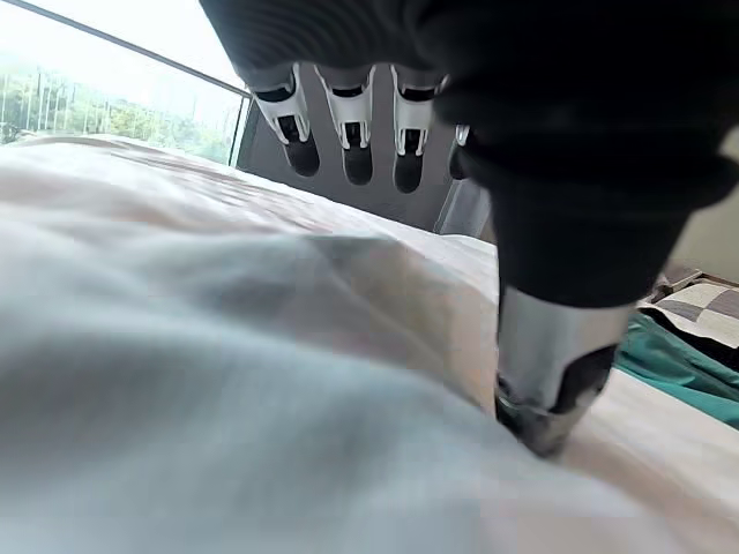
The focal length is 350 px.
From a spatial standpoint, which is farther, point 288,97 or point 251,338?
point 288,97

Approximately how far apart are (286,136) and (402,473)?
165 mm

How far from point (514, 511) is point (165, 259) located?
104mm

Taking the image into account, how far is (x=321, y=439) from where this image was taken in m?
0.06

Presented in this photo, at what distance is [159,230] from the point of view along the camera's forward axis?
0.12m

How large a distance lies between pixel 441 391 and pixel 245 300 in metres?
0.06

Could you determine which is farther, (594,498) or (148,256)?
(148,256)

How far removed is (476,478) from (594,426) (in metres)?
0.06

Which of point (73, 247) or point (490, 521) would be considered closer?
point (490, 521)

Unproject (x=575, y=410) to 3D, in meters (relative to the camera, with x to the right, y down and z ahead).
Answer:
(0.037, 0.024, 0.066)

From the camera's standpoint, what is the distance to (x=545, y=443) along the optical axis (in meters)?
0.07

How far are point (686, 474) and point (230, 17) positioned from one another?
0.17 m

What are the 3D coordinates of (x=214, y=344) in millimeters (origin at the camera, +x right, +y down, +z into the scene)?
(-35, 12, 74)

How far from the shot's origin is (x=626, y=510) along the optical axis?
0.08 metres

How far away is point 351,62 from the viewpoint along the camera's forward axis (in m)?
0.07

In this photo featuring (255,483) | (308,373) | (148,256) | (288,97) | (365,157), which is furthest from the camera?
(365,157)

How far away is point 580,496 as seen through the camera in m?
0.07

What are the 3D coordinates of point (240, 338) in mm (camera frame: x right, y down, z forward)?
(-31, 12, 79)

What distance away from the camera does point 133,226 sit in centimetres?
11.5

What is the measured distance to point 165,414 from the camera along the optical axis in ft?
0.20

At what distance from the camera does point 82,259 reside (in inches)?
3.45

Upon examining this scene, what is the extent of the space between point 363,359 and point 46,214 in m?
0.11

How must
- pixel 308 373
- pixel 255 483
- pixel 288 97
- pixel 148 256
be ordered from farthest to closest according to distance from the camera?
pixel 288 97 > pixel 148 256 > pixel 308 373 > pixel 255 483
